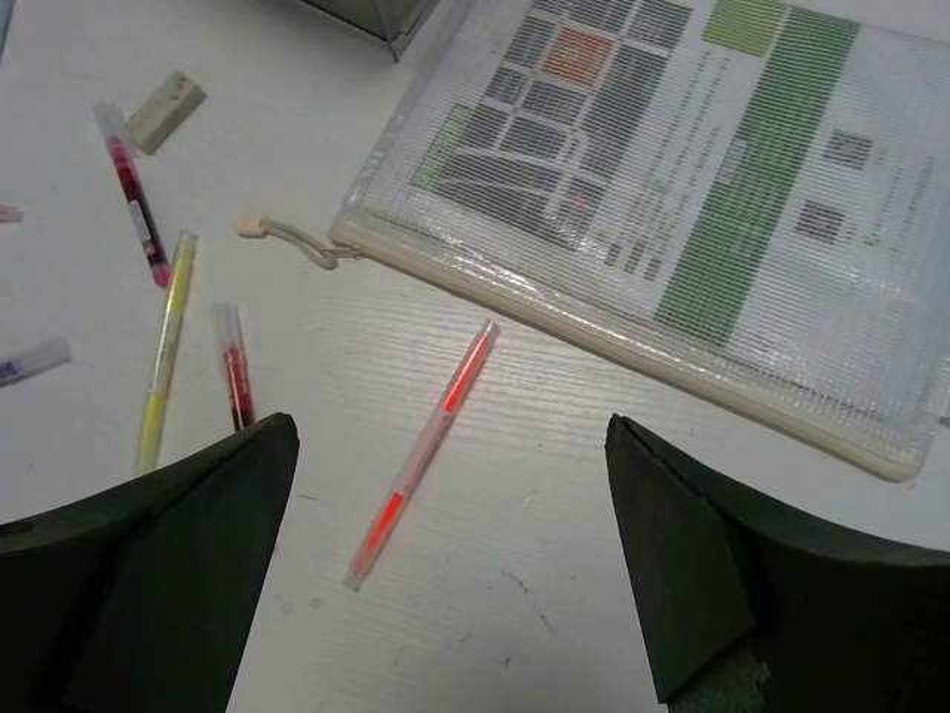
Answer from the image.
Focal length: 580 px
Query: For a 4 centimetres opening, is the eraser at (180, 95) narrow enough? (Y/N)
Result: Y
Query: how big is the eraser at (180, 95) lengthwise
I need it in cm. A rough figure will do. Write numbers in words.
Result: Five centimetres
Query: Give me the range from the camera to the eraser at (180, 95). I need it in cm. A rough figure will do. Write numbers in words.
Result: Thirty-seven centimetres
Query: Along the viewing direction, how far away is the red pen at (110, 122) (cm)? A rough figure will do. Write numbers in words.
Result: Thirty-eight centimetres
